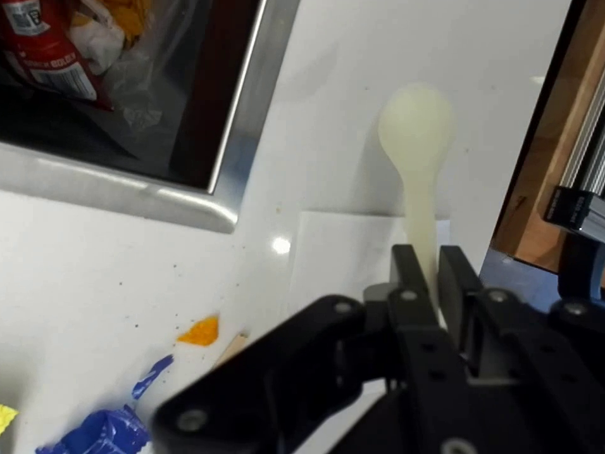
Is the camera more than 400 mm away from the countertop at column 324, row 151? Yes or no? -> No
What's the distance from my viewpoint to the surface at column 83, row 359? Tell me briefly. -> From the viewpoint of this photo, the surface at column 83, row 359 is 219 mm away.
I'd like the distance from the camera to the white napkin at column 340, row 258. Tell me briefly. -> In camera coordinates, the white napkin at column 340, row 258 has a depth of 275 mm.
